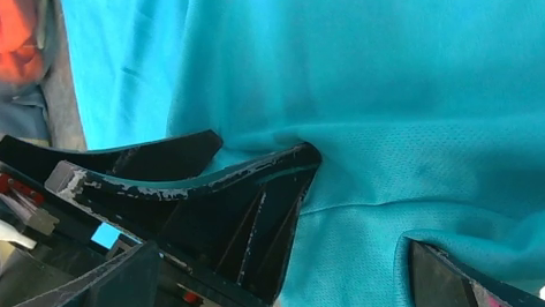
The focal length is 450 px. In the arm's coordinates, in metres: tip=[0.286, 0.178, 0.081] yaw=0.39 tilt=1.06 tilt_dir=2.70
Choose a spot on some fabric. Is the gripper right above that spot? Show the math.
Fabric: at (463, 58)
Going straight down, the gripper lands at: (392, 224)
Gap right in the picture ~ 0.024 m
Gap up in the picture ~ 0.065 m
Picture right, in the arm's axes = (cos(yaw), sin(yaw)) = (cos(0.39), sin(0.39)) = (0.925, 0.380)
Picture up, in the arm's axes = (-sin(yaw), cos(yaw)) = (-0.380, 0.925)
Move = gap right * picture right + gap up * picture up = 0.024 * (0.925, 0.380) + 0.065 * (-0.380, 0.925) = (-0.002, 0.069) m
Goal = tip + move = (0.286, 0.178) + (-0.002, 0.069) = (0.284, 0.247) m
Distance to move = sqrt((-0.002)**2 + 0.069**2) = 0.069 m
Lined up (within 0.02 m)? 0.069 >= 0.02, so no
